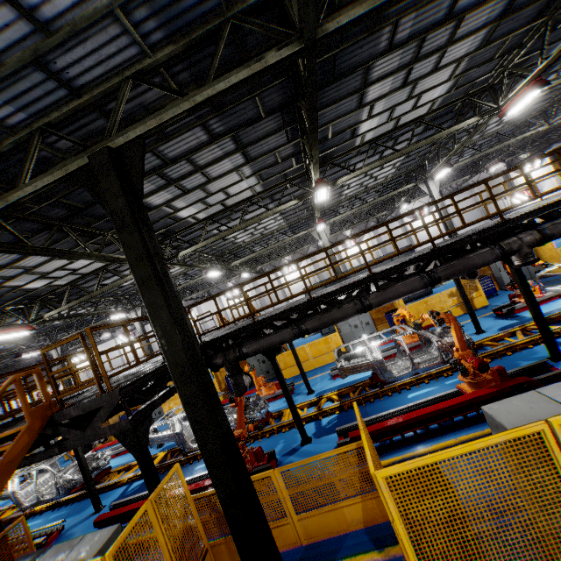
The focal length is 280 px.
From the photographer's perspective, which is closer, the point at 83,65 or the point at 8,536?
the point at 83,65

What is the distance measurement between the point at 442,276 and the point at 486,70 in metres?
7.91

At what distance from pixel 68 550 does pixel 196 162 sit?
8636 mm

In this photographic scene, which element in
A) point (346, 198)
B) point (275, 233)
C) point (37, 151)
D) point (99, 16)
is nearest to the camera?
point (99, 16)

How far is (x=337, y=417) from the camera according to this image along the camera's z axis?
9742mm

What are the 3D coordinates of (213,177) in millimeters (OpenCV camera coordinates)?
(-2247, -3451, 9398)

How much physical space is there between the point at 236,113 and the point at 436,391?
9882 millimetres

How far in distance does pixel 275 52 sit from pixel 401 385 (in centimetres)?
1013

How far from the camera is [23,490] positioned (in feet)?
40.9

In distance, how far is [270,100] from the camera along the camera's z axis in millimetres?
6883

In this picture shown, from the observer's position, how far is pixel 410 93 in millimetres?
9141

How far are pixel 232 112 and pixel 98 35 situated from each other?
3.10 metres

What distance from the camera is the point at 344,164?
1302 cm

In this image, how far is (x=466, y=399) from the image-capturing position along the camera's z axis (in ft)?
22.4

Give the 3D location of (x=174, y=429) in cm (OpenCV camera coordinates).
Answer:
(-408, 577, 1084)

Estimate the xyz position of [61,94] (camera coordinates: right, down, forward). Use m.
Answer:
(-3.67, -3.13, 4.71)

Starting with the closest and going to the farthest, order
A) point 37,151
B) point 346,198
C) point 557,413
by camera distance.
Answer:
point 557,413
point 37,151
point 346,198

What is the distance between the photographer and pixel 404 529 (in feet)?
11.0

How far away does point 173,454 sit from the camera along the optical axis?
40.7 ft

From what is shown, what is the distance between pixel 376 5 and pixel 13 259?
476 inches

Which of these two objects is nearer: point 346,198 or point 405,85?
point 405,85

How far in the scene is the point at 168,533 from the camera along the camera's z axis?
5012 mm
